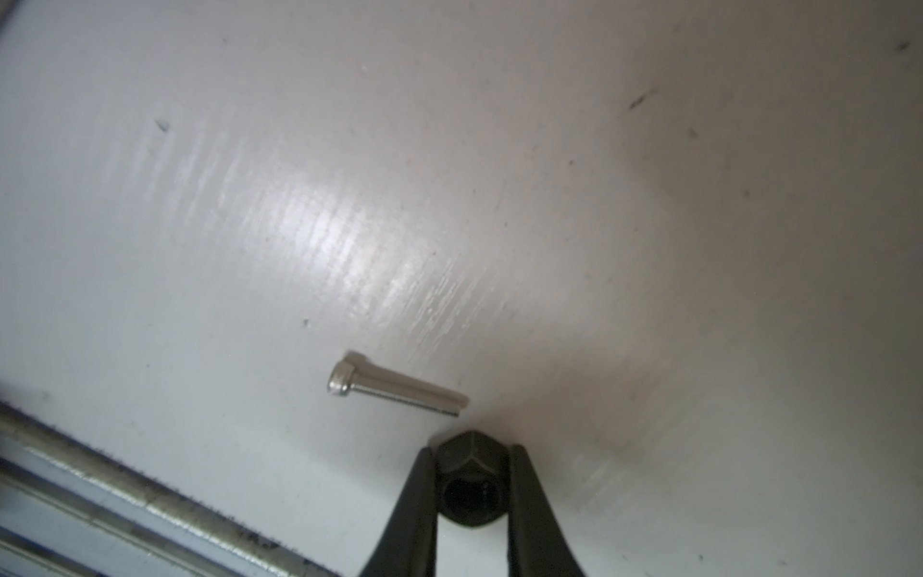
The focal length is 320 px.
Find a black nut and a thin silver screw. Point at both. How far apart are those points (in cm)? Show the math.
Black nut: at (472, 457), depth ≈ 8.5 cm
Thin silver screw: at (347, 379), depth ≈ 8.9 cm
Offset in the image plane ≈ 3.9 cm
Depth offset = 8.9 − 8.5 = 0.4 cm
Total distance = √(offset in the image plane² + depth offset²) = √(3.9² + 0.4²) = 3.9 cm
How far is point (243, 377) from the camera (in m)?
0.092
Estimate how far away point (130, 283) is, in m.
0.086
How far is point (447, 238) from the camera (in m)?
0.080
